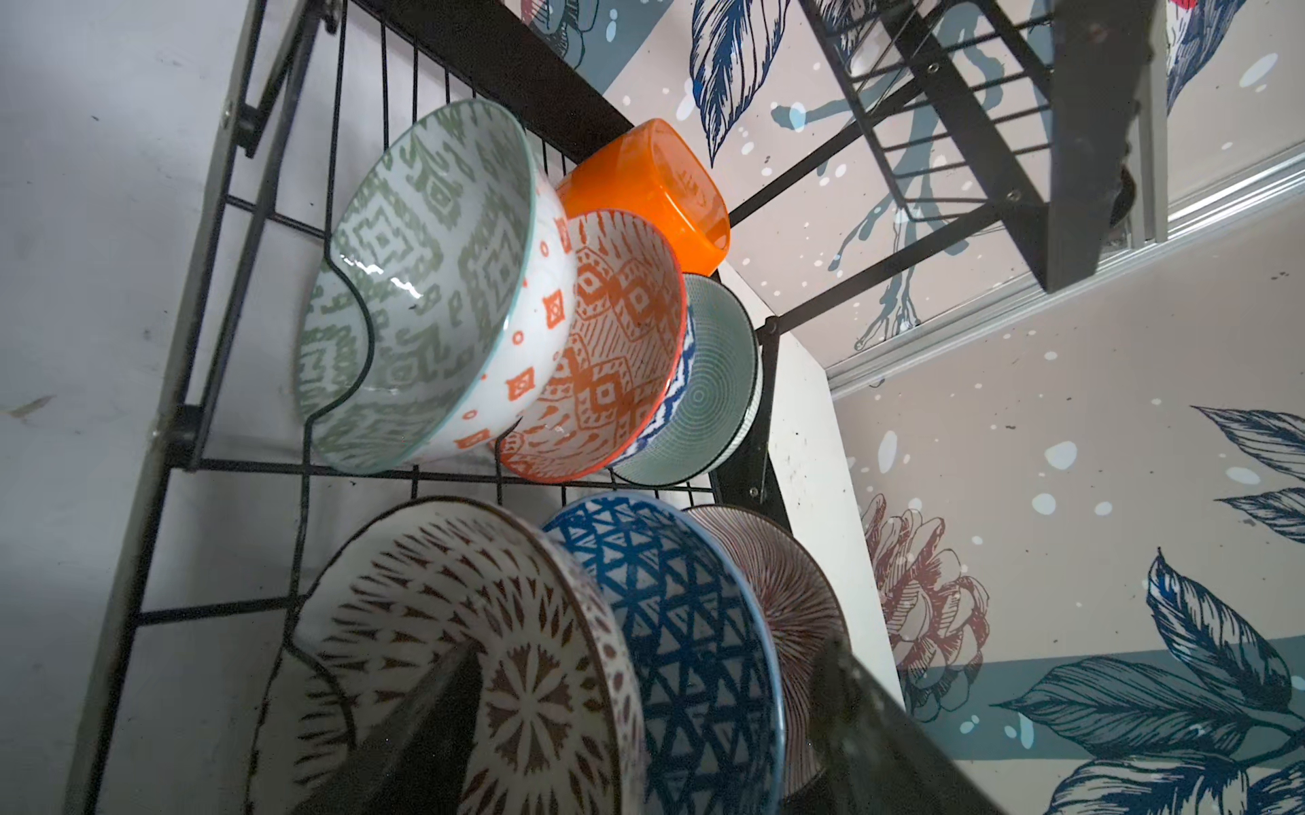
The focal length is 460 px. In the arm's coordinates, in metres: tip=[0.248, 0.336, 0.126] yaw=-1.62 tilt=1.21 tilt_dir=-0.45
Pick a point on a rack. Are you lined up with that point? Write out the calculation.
Rack: pixel (473, 38)
Where the gripper would land if it went straight down: (612, 665)
Offset right in the image ≈ -0.060 m
Offset up in the image ≈ 0.310 m
Image right, in the arm's axes = (cos(yaw), sin(yaw)) = (cos(-1.62), sin(-1.62)) = (-0.049, -0.999)
Image up, in the arm's axes = (-sin(yaw), cos(yaw)) = (0.999, -0.049)
Move = offset right × image right + offset up × image up = -0.060 × (-0.049, -0.999) + 0.310 × (0.999, -0.049) = (0.313, 0.045) m
Goal = tip + move = (0.248, 0.336) + (0.313, 0.045) = (0.561, 0.381) m
Length of the move = √(0.313² + 0.045²) = 0.316 m
Lined up (within 0.02 m)? 0.316 ≥ 0.02, so no
